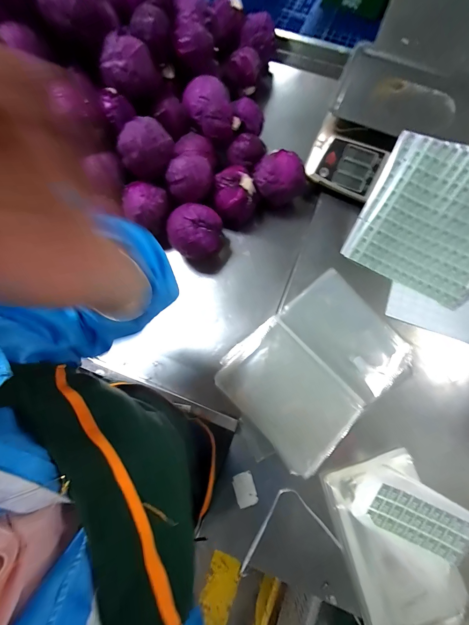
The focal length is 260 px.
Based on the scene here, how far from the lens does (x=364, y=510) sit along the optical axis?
47.0cm

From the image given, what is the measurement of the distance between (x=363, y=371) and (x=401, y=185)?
1.406 feet

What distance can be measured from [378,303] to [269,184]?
0.37m

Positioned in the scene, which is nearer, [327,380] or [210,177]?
[327,380]

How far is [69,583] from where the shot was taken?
0.15 m

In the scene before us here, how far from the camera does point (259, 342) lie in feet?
1.91

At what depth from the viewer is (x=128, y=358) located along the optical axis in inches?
23.51

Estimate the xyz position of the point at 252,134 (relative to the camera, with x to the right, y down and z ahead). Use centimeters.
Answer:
(4.6, -44.7, 65.3)

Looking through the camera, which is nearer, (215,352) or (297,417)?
(297,417)

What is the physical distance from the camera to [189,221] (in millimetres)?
554

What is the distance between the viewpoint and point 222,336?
0.62 metres

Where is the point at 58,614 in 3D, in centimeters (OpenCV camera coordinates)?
(-9.5, 16.2, 14.0)

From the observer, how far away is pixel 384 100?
25.61 inches

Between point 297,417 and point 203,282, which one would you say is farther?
point 203,282

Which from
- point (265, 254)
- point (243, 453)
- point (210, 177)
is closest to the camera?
point (243, 453)

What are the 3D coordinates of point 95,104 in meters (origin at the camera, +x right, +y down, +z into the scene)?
(-0.286, -0.430, 0.537)

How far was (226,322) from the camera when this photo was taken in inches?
24.72

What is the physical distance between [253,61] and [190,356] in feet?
2.80

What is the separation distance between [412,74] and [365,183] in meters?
0.29

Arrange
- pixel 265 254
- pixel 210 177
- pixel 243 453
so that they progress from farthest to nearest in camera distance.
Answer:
1. pixel 265 254
2. pixel 210 177
3. pixel 243 453

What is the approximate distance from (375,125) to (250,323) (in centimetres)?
59.6

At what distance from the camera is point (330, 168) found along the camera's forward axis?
2.144 ft

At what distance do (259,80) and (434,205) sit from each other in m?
0.63
